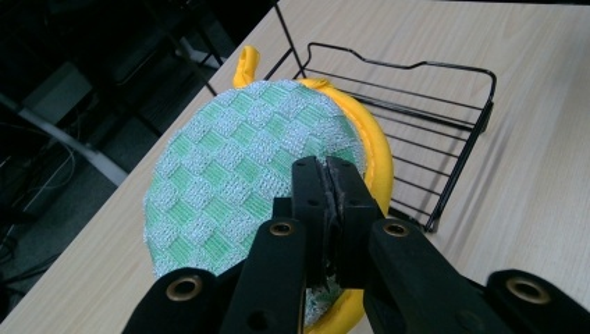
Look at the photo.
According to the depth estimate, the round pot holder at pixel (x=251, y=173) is 121 mm from the camera.
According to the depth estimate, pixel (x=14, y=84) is 1289 mm from the camera.
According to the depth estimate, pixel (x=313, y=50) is 413 mm from the camera.
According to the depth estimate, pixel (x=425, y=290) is 54 mm from the camera.
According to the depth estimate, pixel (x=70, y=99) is 1346 mm from the camera.
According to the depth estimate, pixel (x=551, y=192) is 230 mm from the camera.
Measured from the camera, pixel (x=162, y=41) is 1110 mm away.
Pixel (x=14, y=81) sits 1288 mm from the camera.
